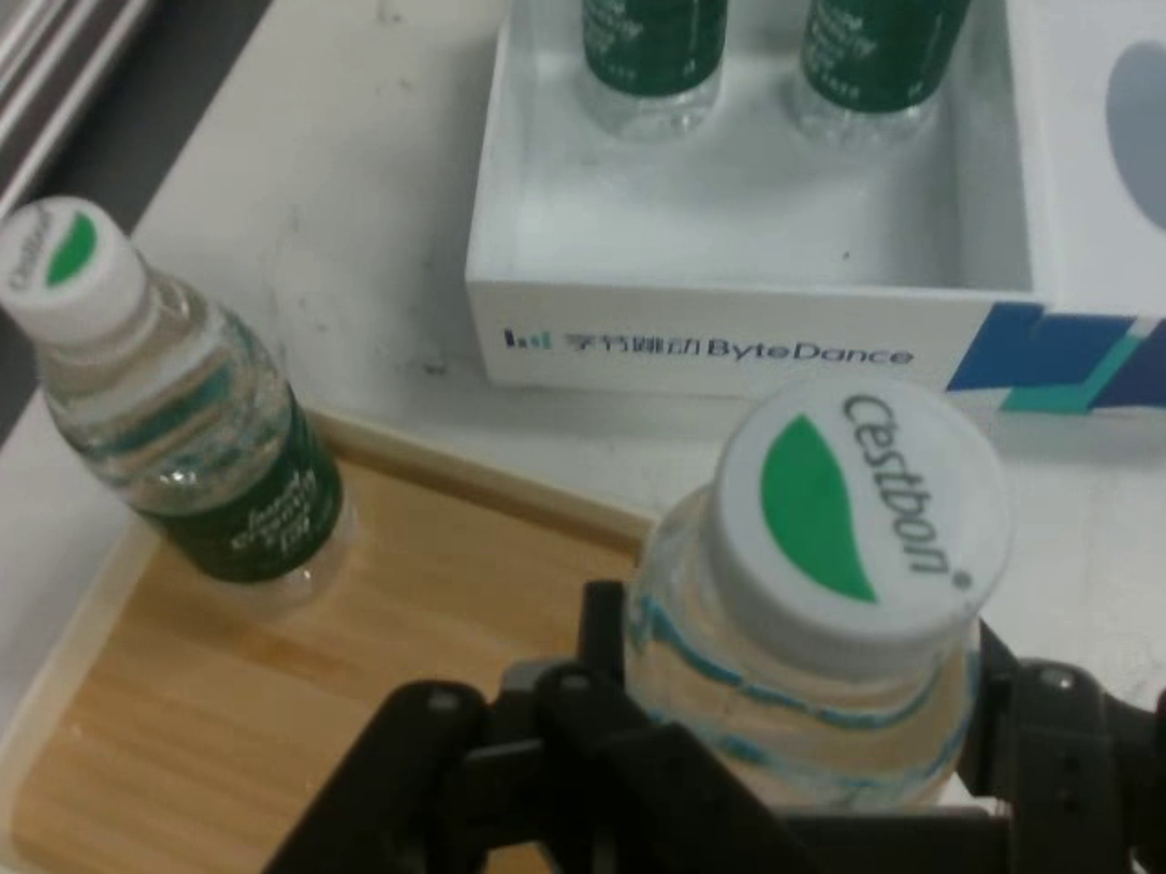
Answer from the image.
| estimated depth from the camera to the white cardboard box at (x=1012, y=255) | 38.9 cm |
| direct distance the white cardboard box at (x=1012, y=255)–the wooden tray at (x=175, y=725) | 33.7 cm |
